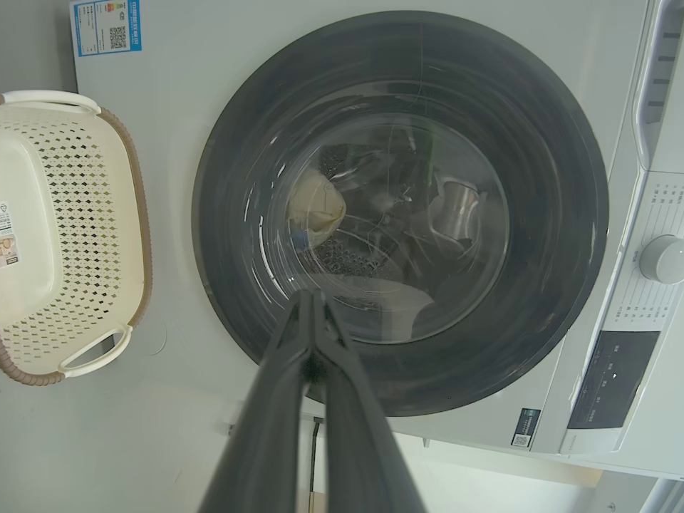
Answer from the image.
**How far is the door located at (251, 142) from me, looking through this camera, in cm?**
About 41.4 cm from the camera.

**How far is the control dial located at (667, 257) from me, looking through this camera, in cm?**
About 39.2 cm from the camera.

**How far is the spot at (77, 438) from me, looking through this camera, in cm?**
About 54.0 cm from the camera.

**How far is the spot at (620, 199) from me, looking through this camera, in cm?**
About 39.8 cm from the camera.

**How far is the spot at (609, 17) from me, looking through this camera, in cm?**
About 35.5 cm from the camera.

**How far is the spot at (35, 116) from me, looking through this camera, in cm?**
About 35.1 cm from the camera.

